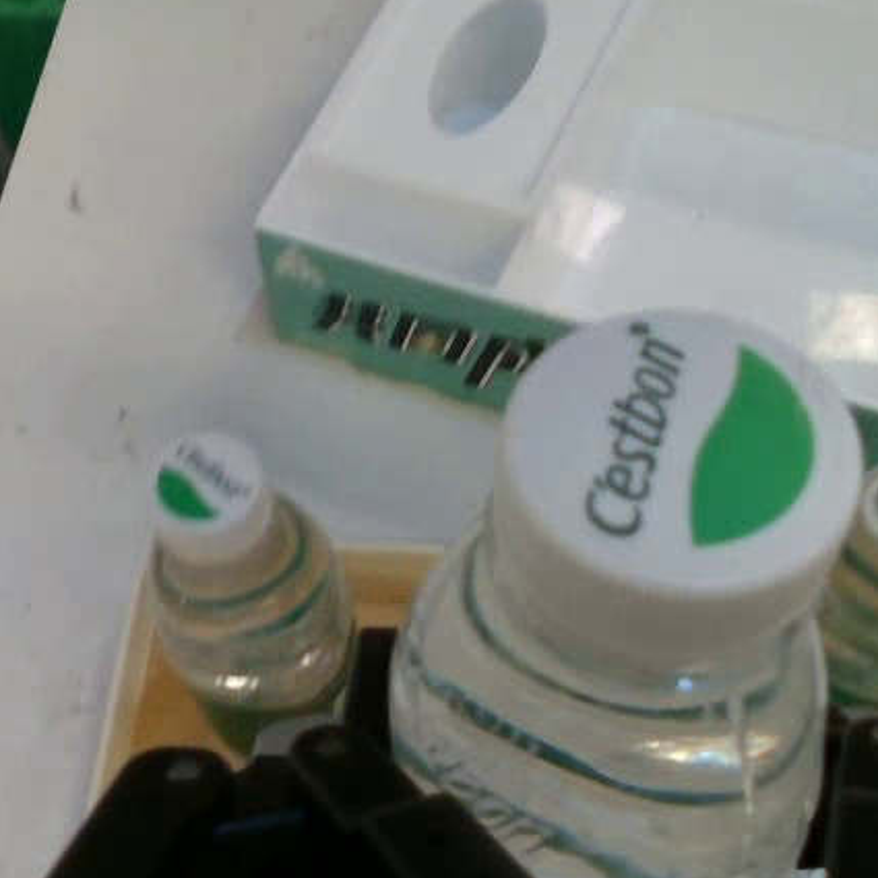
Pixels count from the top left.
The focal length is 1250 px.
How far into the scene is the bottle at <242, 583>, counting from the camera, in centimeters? Approx. 33.3 cm.
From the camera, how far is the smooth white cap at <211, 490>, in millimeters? Approx. 313 mm.
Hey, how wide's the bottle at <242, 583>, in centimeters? Approx. 5.5 cm.
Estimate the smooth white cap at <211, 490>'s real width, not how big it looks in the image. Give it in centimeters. Approx. 3.0 cm.
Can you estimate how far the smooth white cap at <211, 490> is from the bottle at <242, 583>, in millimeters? Approx. 32 mm.
